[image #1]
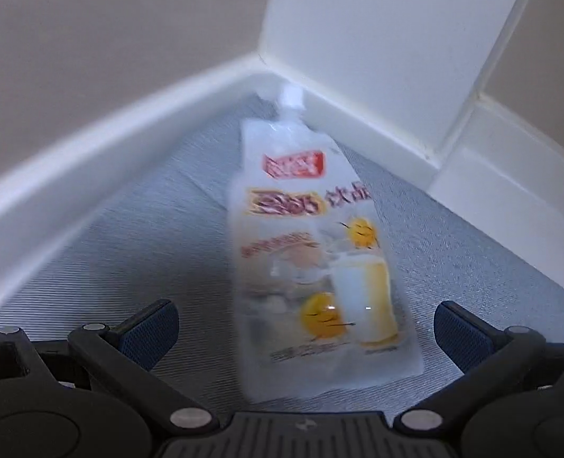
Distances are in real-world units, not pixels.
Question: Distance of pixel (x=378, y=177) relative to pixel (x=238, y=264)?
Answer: 107 millimetres

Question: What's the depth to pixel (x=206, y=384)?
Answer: 159 millimetres

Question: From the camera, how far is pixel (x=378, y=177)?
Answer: 239 millimetres

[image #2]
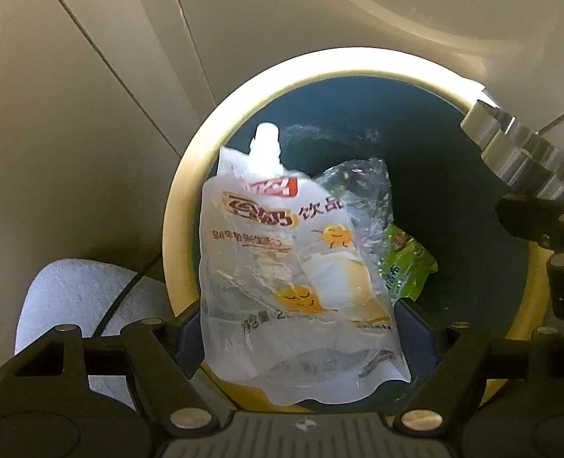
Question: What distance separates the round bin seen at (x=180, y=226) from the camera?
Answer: 217 millimetres

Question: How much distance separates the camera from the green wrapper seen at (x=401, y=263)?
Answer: 413 millimetres

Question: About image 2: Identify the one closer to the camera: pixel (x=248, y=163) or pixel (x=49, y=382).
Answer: Pixel (x=49, y=382)

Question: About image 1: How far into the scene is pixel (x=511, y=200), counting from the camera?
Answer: 312 millimetres

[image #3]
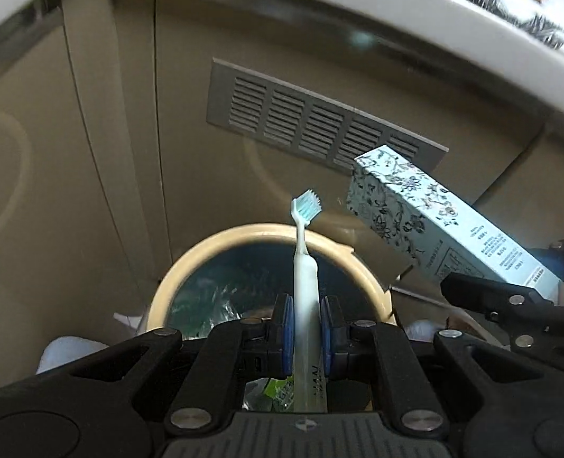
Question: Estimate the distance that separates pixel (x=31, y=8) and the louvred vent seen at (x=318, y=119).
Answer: 257 millimetres

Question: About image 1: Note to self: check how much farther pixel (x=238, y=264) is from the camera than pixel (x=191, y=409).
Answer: 121 millimetres

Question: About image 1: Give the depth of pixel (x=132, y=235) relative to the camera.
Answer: 188 millimetres

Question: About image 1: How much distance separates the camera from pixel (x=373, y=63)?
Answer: 224 millimetres

